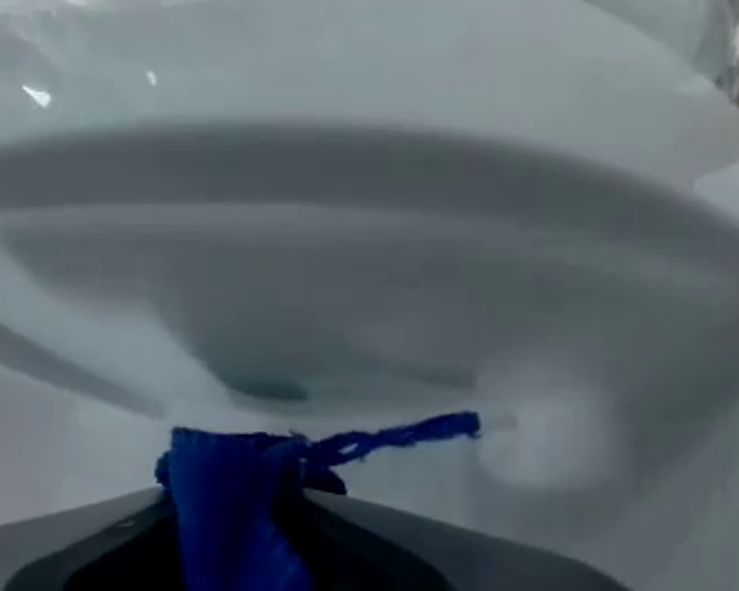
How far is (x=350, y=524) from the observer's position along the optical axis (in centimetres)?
7.2

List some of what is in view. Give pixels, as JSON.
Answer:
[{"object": "open white cabinet", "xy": [269, 233]}]

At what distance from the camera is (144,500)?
0.068 m

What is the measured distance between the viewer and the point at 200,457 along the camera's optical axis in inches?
3.06

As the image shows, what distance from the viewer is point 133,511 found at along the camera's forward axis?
61 mm

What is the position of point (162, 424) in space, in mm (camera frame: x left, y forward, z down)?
(103, 144, 68)

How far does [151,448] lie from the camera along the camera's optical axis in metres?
0.136

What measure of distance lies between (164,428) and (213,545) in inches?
3.99

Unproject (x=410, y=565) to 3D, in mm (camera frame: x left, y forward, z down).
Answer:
(-12, 59, 52)

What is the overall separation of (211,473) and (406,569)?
0.176 ft

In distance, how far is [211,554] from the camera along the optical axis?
0.215 ft

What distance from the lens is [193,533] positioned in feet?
0.216

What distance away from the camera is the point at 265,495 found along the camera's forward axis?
0.081m
